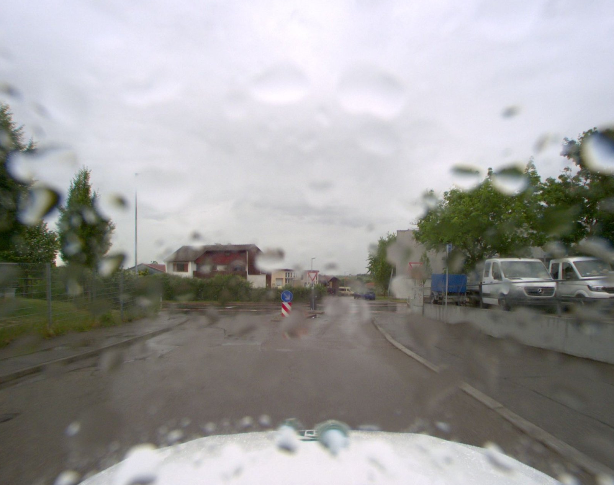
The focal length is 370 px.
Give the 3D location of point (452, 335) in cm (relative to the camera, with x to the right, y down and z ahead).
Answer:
(456, 288, 1129)

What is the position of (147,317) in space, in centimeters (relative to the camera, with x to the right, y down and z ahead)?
(-823, 388, 1895)

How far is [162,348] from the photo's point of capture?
9.89m

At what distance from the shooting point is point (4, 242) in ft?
38.1

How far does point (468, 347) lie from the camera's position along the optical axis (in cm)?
902

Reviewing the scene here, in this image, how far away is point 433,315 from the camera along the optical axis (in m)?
17.0

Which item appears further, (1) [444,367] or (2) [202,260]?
(2) [202,260]

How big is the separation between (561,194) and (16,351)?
26009 mm

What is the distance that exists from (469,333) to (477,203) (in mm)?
11434

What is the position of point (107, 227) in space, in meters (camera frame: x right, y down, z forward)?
(-9.69, -0.63, 18.32)

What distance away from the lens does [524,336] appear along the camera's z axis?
30.1 ft

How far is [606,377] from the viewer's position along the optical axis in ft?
18.4

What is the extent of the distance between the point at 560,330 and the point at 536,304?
20.2 feet

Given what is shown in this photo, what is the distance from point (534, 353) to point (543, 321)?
3.29 feet

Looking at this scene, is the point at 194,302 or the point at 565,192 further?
the point at 194,302

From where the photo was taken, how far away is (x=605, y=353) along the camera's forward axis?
6.73 metres

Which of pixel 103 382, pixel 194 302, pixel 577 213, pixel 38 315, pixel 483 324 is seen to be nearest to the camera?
pixel 103 382

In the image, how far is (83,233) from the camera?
16876mm

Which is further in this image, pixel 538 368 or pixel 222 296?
pixel 222 296

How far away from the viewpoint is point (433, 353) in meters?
8.33

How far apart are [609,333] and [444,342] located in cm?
391

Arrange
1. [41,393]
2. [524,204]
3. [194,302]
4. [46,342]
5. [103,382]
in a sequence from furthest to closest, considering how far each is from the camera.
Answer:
[194,302]
[524,204]
[46,342]
[103,382]
[41,393]

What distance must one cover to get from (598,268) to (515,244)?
649 cm
